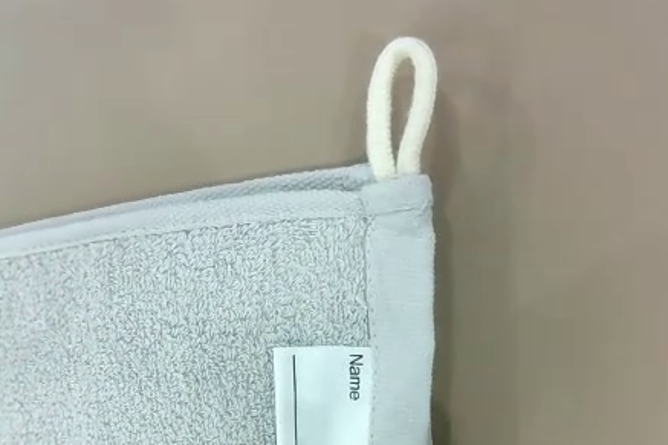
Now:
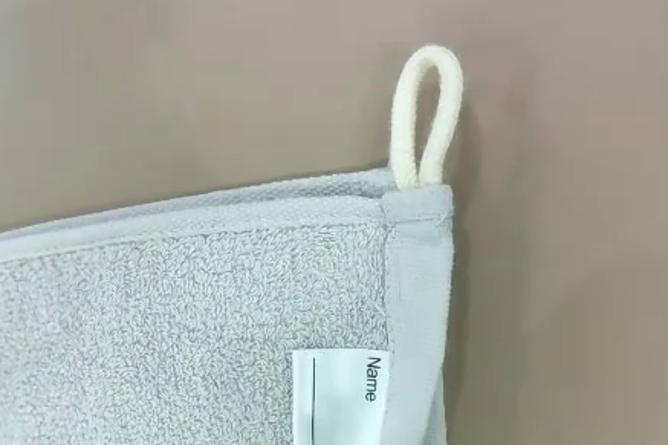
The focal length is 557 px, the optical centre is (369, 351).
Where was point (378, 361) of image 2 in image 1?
[360, 358]
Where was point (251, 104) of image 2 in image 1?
[232, 100]
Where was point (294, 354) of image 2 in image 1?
[275, 350]
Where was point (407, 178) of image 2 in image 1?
[385, 169]
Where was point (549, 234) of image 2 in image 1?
[531, 226]
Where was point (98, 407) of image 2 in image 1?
[82, 404]
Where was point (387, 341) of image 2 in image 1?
[369, 336]
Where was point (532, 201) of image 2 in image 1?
[514, 192]
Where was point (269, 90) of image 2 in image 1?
[250, 86]
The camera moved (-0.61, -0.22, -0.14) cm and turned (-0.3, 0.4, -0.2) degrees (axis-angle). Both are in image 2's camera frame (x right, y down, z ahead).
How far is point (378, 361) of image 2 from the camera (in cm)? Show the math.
Same point in image 1: (360, 358)
Lens distortion: small
With the camera's turn undone = (360, 358) rotated by (0.3, -0.4, 0.2) degrees = (356, 355)
Disparity in x = 356 − 378 = -22 px
Pixels from centre = 356 − 369 = -13 px
Depth = (focal length × move right − pixels from centre × move ahead) ÷ disparity = (557 × (-0.61) − (-13) × (-0.14)) ÷ (-22) = (-339.77 − 1.82) ÷ (-22) = -341.59 ÷ (-22) = 15.5 cm
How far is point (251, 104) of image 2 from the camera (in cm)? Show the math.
Same point in image 1: (232, 100)
Lens distortion: too large to triangulate
Estimated depth ≈ 13.9 cm
